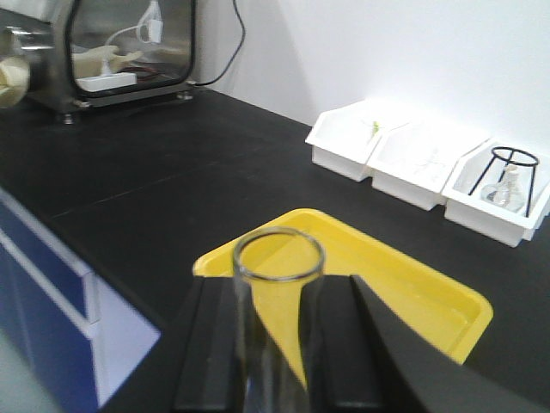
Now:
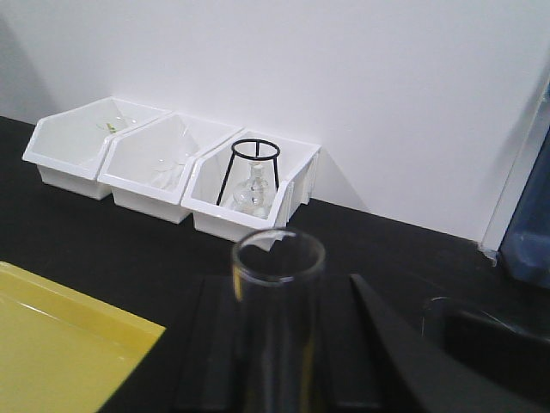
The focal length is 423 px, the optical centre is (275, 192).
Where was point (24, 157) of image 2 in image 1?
[307, 140]
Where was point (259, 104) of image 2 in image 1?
[512, 118]
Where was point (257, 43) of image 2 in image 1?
[523, 64]
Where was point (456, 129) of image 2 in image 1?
out of view
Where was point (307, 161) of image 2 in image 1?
out of view
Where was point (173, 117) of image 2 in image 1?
[421, 122]
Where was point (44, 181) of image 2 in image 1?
[313, 160]
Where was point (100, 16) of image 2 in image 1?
[374, 35]
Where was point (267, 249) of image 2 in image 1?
on the gripper
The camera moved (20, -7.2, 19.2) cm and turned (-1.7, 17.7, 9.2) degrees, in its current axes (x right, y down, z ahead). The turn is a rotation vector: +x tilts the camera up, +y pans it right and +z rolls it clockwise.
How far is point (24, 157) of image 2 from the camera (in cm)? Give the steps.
Match in image 1: (307, 140)
Lens distortion: small
With the camera's turn undone = (307, 140) rotated by (1.7, -17.7, -9.2) degrees = (165, 132)
Parallax in x = 165 - 24 = 141 px
Pixels from centre = 165 - 275 = -110 px
Depth = (focal length × move right - pixels from centre × move ahead) / parallax = (423 × 20 - (-110) × 19.2) / 141 = (8460 - (-2112)) / 141 = 10572 / 141 = 75.0 cm
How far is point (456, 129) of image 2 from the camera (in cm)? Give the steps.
Match in image 1: out of view, so can't triangulate
Depth by eye ≈ 70.4 cm
